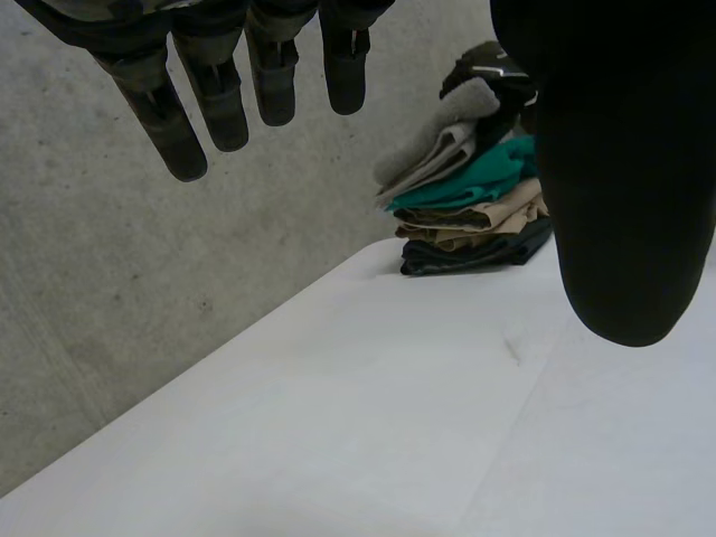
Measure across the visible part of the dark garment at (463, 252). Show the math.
Actual size ≈ 21.0 cm
Edges: (404, 263), (547, 238)
Size in pixels = √((547 − 404)² + (263 − 238)²) = 145 px
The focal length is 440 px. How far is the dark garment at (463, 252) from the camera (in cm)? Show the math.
Depth = focal length × actual size ÷ size in pixels = 440 × 21.0 ÷ 145 = 63.7 cm
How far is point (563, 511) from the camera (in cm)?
25.1
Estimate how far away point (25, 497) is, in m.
0.508
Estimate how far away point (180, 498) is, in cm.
38.9
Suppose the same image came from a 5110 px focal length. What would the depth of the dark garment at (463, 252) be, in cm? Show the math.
Depth = focal length × actual size ÷ size in pixels = 5110 × 21.0 ÷ 145 = 740.1 cm
